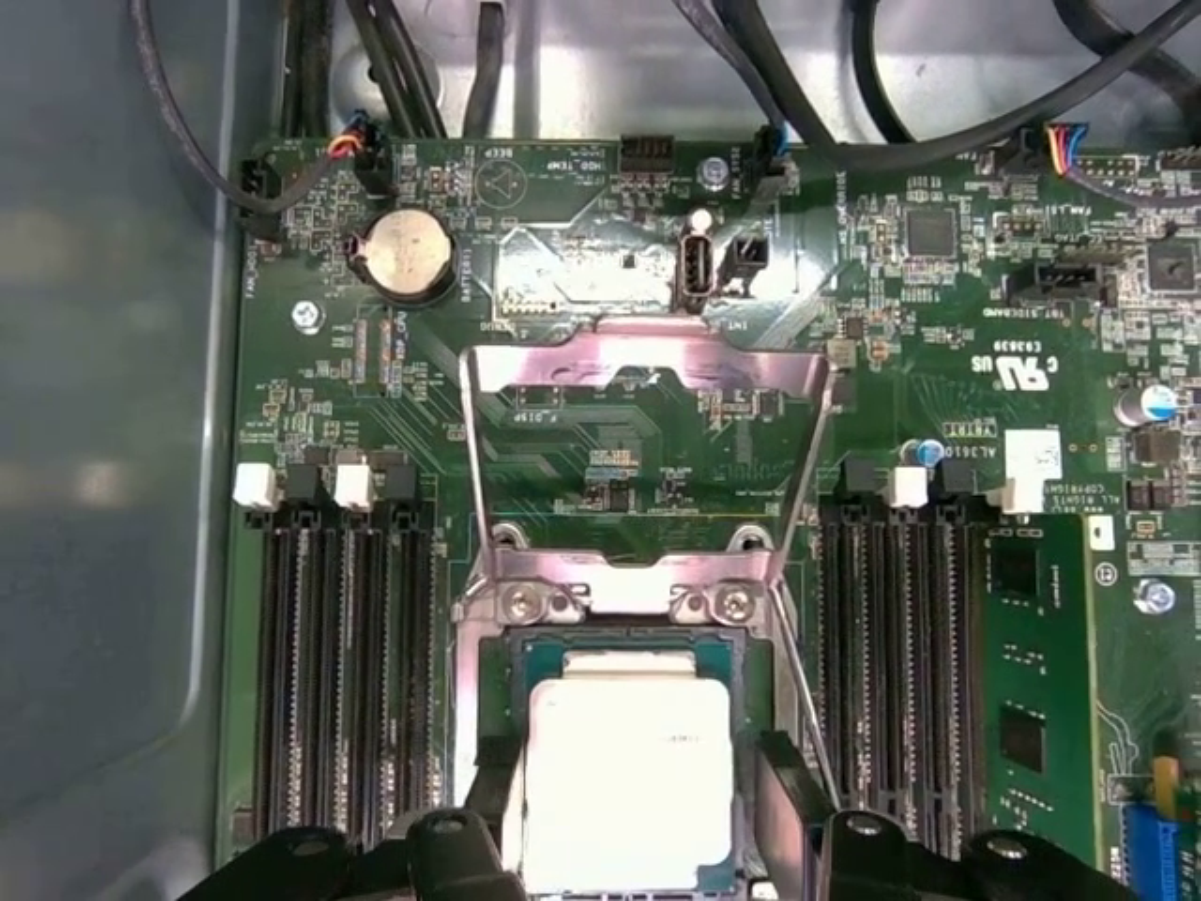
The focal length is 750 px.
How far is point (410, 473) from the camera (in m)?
0.15
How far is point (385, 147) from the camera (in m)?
0.17
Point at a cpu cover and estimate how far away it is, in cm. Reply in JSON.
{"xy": [642, 350], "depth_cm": 17.1}
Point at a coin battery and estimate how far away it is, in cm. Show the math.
Location: (408, 254)
Edge pixels: (377, 216), (433, 300)
Span in the image = sqrt((433 - 377)^2 + (300 - 216)^2) = 101 px
Real span ≈ 2.3 cm
Distance = focal length * real span / span in the image = 750 * 2.3 / 101 = 17.1 cm
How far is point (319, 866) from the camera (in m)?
0.10
